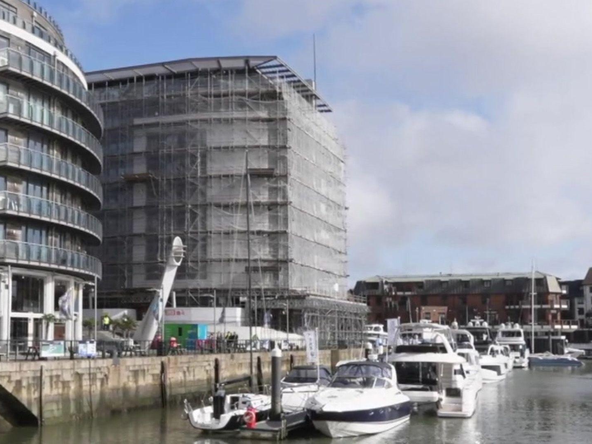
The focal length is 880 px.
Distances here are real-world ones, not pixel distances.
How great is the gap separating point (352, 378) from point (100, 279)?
44223 millimetres

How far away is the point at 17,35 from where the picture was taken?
50978 millimetres

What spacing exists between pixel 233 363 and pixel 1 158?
19.9 m

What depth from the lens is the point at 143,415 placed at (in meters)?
42.2

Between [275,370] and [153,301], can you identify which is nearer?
[275,370]

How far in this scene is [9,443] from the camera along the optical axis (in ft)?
104

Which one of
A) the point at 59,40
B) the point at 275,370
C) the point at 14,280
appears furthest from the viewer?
the point at 59,40

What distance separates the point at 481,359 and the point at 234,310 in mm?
22285

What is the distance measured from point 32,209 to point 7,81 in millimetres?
7444

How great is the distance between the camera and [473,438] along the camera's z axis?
36.6m

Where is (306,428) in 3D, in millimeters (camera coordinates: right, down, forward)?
(416, 8286, 35264)

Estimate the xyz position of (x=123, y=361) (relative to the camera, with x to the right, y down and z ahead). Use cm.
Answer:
(-852, 693, 4325)

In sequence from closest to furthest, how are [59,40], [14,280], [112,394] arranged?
[112,394], [14,280], [59,40]

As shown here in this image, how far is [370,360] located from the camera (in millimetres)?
42427

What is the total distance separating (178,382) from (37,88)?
19.5 metres

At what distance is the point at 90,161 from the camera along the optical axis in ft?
200

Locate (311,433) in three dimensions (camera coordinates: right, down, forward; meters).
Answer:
(0.59, 8.44, 35.08)

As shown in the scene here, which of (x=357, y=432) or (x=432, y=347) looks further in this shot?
(x=432, y=347)

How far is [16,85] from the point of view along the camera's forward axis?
5048 cm

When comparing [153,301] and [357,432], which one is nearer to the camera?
[357,432]

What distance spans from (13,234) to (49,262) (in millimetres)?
2748

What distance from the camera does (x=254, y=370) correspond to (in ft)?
197

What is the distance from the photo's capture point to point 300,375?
41.7 m
